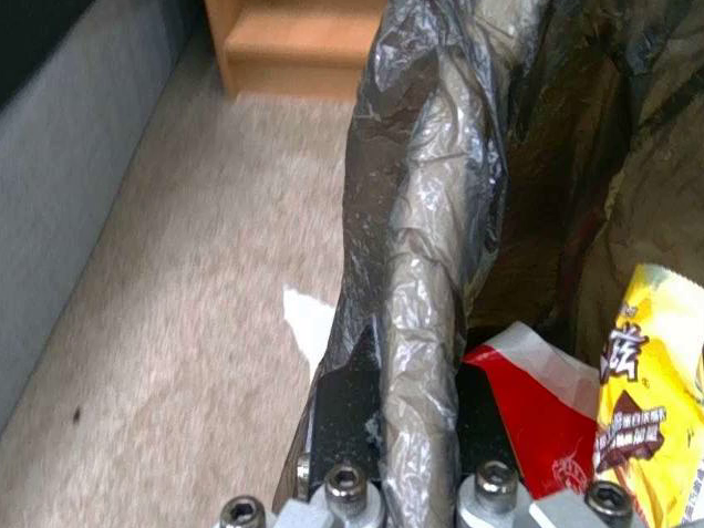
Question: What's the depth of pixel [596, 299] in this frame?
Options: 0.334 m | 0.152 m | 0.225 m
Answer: 0.225 m

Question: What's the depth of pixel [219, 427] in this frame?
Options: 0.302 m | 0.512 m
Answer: 0.512 m

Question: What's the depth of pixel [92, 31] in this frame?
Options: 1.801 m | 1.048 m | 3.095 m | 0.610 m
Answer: 0.610 m

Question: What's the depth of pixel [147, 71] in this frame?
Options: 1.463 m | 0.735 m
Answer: 0.735 m

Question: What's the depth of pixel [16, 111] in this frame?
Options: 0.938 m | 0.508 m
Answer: 0.508 m

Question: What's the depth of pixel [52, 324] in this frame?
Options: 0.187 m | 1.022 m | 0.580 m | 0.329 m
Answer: 0.580 m

